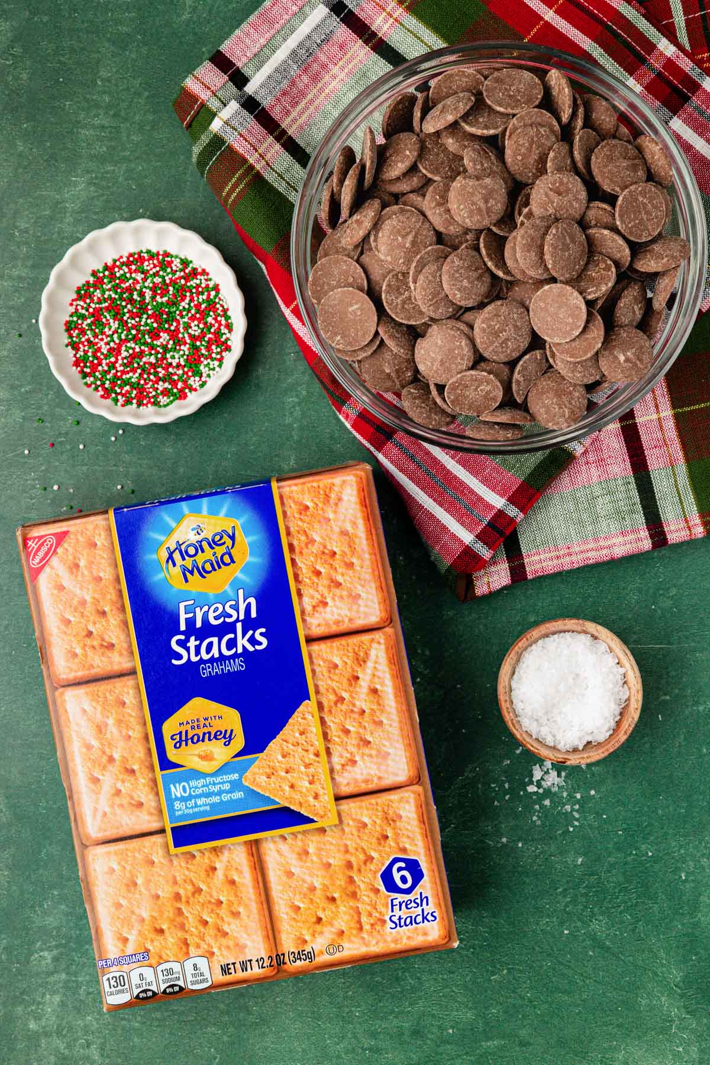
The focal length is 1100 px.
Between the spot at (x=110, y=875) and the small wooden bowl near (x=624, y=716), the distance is 21.7cm.
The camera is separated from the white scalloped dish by 48.1cm.
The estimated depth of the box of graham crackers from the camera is 42.1cm.
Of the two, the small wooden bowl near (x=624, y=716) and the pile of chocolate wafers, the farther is the small wooden bowl.
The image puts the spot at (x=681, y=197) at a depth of 41.1cm.
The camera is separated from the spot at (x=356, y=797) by 43.0cm.
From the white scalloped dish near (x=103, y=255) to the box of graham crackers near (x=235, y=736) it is 21.8cm.
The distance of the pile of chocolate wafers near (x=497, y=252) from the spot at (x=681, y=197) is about 8.0cm.
